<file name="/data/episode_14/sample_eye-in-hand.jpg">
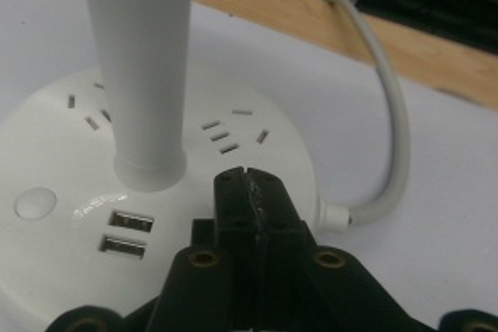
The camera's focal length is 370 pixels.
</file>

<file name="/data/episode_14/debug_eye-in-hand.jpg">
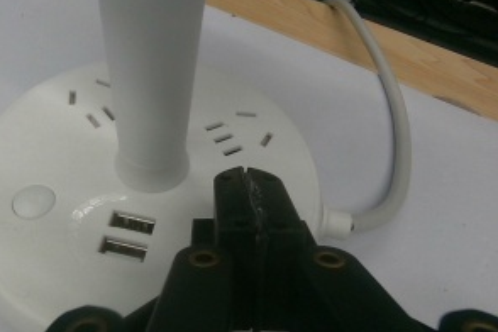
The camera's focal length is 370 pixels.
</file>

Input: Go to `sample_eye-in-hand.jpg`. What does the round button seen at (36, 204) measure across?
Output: 1.2 cm or so.
